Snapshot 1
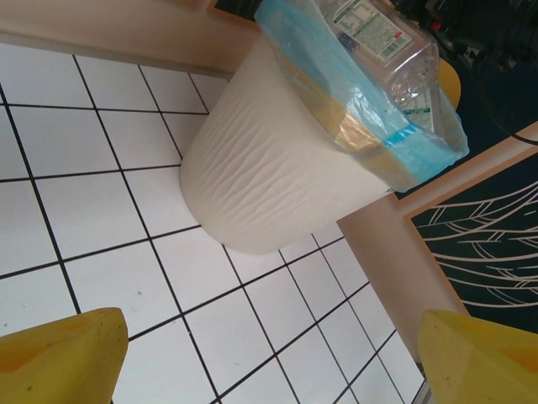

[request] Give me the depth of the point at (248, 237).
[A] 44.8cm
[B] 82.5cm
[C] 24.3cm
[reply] [A] 44.8cm
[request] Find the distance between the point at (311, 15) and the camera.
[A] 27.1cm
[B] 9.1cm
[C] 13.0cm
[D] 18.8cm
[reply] [A] 27.1cm
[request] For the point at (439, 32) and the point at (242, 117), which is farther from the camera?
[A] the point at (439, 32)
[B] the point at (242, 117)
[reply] [B] the point at (242, 117)
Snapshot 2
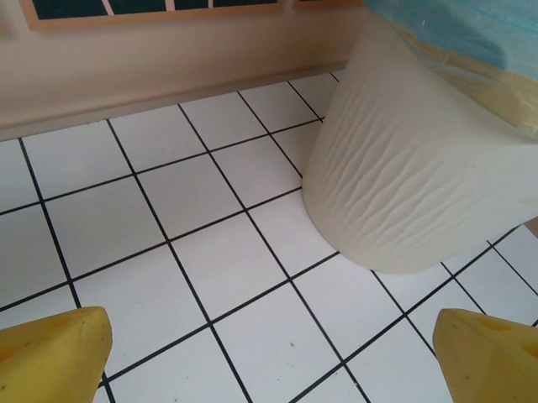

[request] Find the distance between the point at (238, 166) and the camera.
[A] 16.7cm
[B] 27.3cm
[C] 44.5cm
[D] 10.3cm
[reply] [C] 44.5cm
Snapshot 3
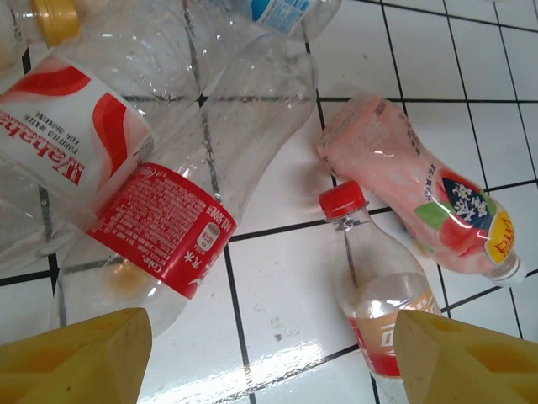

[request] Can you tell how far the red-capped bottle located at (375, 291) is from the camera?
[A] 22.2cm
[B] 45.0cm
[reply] [A] 22.2cm
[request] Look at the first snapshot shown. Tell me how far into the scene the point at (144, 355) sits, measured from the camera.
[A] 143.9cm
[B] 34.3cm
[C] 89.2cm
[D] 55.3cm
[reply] [B] 34.3cm
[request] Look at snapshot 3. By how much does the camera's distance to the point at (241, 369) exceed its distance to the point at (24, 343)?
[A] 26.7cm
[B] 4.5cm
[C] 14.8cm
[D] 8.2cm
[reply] [C] 14.8cm
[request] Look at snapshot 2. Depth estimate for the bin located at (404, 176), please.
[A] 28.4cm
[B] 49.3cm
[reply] [A] 28.4cm
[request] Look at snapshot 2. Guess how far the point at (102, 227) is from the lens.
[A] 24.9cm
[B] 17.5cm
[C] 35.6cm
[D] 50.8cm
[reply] [C] 35.6cm
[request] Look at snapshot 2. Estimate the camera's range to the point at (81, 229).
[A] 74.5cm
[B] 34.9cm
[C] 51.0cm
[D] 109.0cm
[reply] [B] 34.9cm
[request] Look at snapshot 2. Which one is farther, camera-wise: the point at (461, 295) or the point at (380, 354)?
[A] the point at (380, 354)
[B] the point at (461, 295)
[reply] [B] the point at (461, 295)
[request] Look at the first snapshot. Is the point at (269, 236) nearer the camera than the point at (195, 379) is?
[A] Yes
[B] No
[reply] [B] No
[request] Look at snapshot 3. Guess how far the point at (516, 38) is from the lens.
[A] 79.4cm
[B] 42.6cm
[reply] [B] 42.6cm
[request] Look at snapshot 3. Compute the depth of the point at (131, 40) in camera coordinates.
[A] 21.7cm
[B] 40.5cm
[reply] [A] 21.7cm
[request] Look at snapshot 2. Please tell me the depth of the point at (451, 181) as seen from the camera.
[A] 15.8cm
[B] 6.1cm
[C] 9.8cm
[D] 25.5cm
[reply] [D] 25.5cm
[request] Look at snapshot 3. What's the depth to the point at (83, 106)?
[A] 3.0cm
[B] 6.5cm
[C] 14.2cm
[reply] [C] 14.2cm
